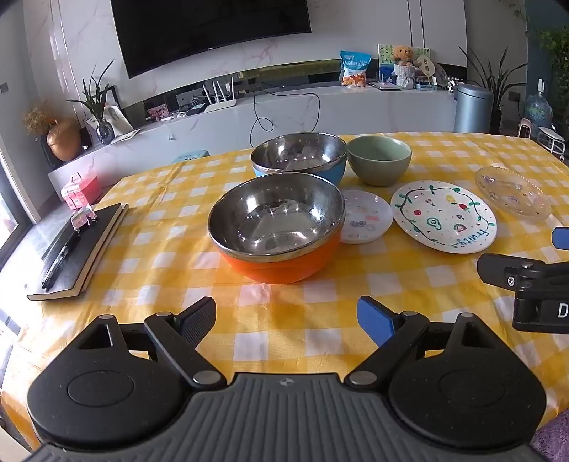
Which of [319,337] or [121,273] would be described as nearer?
[319,337]

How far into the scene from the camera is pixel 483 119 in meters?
1.15

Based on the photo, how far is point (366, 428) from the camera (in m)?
0.04

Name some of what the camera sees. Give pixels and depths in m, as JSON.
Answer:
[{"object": "dark notebook", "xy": [76, 249], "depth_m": 0.328}]

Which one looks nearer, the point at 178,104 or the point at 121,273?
the point at 121,273

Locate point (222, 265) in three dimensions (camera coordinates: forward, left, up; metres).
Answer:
(0.294, 0.071, -0.031)

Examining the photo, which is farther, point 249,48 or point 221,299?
point 249,48

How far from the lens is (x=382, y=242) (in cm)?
28.5

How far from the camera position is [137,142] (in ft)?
4.84

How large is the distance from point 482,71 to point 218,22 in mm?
1849

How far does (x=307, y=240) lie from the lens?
0.837ft

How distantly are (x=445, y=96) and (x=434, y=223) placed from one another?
1589 mm

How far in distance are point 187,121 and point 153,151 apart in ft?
1.03

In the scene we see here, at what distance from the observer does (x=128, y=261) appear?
0.32 meters

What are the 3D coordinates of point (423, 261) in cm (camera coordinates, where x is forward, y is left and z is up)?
(25.4, -14.5, -2.6)

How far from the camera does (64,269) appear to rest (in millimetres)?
293

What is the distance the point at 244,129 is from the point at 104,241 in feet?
4.23

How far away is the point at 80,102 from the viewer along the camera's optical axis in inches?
54.25
